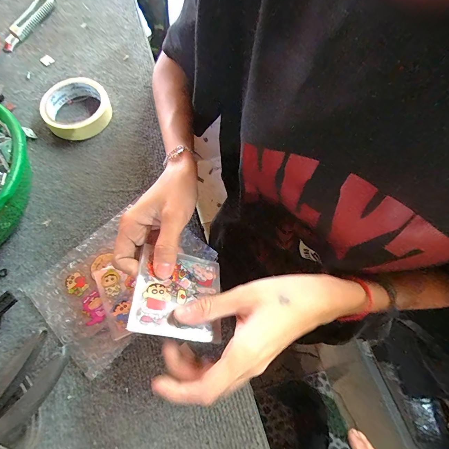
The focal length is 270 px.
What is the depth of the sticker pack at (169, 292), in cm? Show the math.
Edges: (188, 232), (188, 341)
Real size ≈ 9.3 cm
Apparent size = 341 - 232 = 109 px
Distance from the camera = focal length × real size / apparent size = 270 × 9.3 / 109 = 23.0 cm
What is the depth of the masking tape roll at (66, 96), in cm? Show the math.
Edges: (39, 109), (112, 109)
Real size ≈ 10.4 cm
Apparent size = 112 - 39 = 73 px
Distance from the camera = focal length × real size / apparent size = 270 × 10.4 / 73 = 38.5 cm
